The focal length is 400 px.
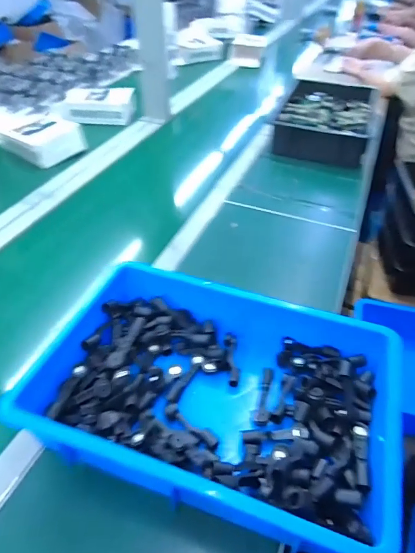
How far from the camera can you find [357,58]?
1770 millimetres

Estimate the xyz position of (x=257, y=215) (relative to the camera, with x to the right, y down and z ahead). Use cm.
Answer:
(11.0, -13.4, 87.3)

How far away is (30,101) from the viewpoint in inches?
51.90

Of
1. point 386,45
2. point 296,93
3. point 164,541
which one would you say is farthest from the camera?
point 386,45

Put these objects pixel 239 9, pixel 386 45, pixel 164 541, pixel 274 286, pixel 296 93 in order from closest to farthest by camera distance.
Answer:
pixel 164 541 → pixel 274 286 → pixel 296 93 → pixel 386 45 → pixel 239 9

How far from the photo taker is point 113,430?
18.96 inches

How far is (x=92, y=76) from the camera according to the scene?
1563mm

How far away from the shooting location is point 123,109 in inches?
50.49

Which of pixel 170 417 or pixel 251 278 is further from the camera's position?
pixel 251 278

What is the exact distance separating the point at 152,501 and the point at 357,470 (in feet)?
0.77

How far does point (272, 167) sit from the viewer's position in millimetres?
1076

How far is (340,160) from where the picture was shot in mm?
1094

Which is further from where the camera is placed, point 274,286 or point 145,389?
point 274,286

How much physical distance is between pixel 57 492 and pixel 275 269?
569mm

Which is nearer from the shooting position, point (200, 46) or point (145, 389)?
point (145, 389)

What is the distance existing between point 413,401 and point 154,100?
1.10m

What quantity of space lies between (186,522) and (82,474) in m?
0.13

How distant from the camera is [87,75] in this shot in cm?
156.8

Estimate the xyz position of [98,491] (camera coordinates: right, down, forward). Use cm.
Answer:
(-12.7, 25.2, 47.3)

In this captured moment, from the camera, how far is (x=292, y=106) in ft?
3.91

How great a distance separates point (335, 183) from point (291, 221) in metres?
0.26

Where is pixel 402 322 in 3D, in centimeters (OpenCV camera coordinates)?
(47.0, 11.0, 94.3)

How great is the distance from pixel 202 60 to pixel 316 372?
1.75 meters
